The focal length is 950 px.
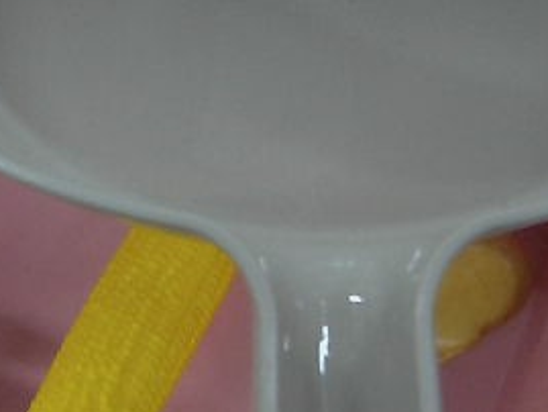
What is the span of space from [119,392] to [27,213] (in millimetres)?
138

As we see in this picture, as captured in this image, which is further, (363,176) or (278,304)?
(363,176)

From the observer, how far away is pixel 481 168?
0.21 meters

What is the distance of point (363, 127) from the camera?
21.8 cm

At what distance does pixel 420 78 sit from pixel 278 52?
34mm

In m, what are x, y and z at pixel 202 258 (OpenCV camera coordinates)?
(-0.030, 0.022, 0.397)

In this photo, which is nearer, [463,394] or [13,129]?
[13,129]

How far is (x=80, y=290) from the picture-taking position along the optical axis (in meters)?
0.46

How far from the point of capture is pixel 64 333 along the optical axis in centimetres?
46.1

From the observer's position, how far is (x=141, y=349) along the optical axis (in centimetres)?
37.7

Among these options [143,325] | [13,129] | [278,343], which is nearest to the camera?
[278,343]

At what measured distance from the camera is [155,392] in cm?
37.9

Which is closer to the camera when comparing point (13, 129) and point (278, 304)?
point (278, 304)

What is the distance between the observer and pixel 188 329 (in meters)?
0.39

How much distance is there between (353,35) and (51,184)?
0.292 ft

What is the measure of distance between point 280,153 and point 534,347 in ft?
0.87

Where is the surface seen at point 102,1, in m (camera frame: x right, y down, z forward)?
(-0.041, -0.049, 0.225)

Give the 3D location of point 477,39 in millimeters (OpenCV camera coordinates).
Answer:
(48, -39, 223)

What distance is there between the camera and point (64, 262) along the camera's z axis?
467 mm

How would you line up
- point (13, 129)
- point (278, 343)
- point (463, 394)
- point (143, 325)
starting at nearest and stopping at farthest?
point (278, 343) → point (13, 129) → point (143, 325) → point (463, 394)

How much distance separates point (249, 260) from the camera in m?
0.16

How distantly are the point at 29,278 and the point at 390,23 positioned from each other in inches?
11.58

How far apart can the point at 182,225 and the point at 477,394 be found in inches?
12.61
